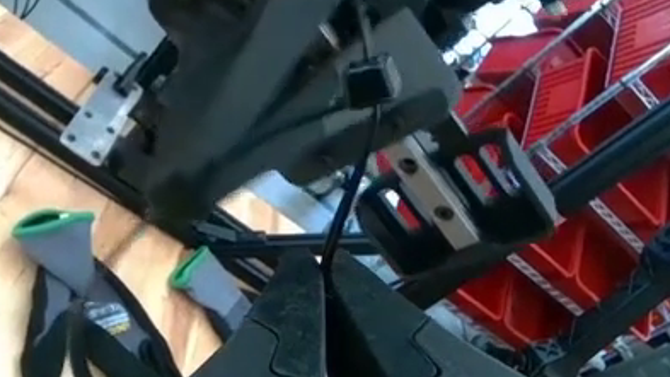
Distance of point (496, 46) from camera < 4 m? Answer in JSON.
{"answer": true}

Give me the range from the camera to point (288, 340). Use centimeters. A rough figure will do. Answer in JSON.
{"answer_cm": 7}

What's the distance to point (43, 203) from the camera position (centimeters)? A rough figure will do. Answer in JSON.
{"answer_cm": 51}

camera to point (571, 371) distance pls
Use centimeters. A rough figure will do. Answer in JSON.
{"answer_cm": 81}

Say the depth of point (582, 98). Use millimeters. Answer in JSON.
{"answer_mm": 1971}

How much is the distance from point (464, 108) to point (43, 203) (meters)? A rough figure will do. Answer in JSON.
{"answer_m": 2.17}

